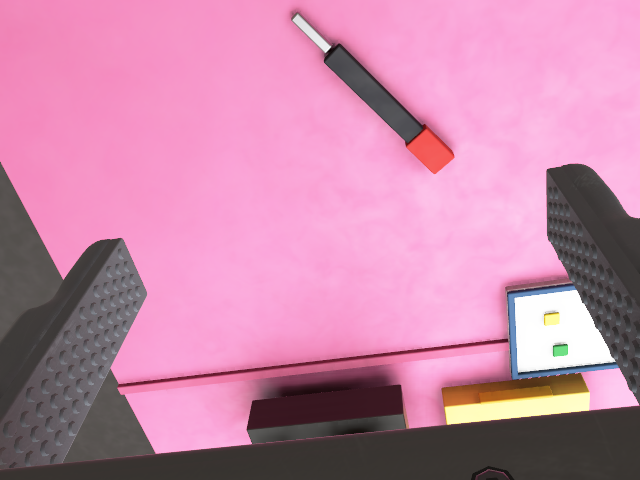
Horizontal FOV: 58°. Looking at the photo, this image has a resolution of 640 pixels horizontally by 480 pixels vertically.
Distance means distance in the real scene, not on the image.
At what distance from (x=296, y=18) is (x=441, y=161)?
200 millimetres

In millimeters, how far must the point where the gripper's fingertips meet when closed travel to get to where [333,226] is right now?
501

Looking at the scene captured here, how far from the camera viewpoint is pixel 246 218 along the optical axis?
656mm

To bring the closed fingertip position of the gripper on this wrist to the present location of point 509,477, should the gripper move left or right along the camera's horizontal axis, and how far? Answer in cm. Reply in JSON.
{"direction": "right", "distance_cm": 1.7}

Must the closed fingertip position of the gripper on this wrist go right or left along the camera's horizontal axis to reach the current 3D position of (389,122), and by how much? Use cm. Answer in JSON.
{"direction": "right", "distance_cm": 6.6}

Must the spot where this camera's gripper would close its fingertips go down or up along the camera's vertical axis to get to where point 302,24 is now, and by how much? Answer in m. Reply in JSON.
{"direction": "up", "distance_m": 0.198}

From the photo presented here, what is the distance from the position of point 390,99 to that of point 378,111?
0.02 metres

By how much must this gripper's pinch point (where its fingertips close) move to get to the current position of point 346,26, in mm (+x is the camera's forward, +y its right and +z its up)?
(387, 22, 199)

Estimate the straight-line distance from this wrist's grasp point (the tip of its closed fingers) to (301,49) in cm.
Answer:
44.0

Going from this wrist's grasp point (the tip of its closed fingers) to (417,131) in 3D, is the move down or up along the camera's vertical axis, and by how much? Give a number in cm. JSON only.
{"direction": "up", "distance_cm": 10.8}

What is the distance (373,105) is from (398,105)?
0.02m

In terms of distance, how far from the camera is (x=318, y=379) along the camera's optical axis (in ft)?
2.57

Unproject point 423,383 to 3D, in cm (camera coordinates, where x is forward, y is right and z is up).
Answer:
(77.6, 13.9, -19.2)

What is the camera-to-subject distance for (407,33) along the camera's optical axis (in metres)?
0.54

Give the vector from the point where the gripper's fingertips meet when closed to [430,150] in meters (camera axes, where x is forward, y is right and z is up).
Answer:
(0.430, 0.109, 0.089)

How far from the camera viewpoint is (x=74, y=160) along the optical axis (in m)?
0.63

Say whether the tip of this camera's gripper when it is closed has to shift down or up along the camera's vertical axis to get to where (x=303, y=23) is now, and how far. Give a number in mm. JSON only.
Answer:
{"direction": "up", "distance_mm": 199}

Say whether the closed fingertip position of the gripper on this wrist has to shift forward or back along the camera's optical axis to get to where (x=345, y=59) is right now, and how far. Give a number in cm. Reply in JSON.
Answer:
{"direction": "forward", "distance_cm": 39.1}

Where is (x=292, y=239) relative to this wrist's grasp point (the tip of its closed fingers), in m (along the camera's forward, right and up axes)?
(0.513, -0.034, 0.000)

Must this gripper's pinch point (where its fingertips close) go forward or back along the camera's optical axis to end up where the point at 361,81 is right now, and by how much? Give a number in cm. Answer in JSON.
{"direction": "forward", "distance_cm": 40.1}
